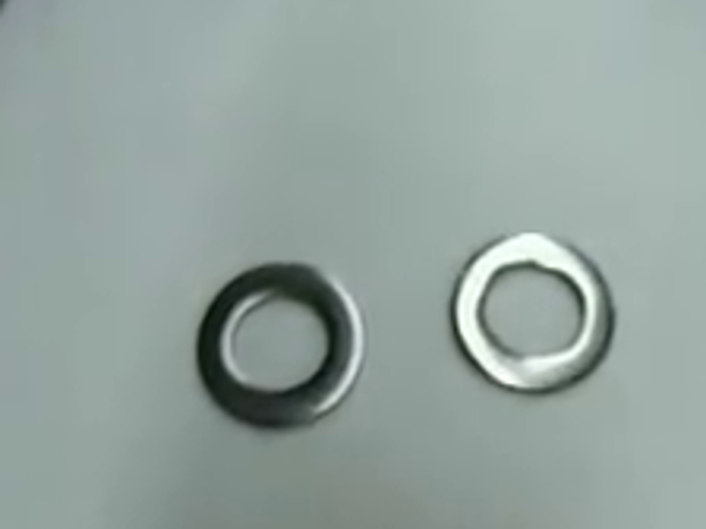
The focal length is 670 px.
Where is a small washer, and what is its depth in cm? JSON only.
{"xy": [253, 404], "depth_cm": 13.6}
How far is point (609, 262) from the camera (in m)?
0.147
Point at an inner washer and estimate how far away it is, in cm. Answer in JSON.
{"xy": [527, 253], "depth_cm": 14.6}
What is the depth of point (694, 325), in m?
0.142
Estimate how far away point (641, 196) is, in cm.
15.2
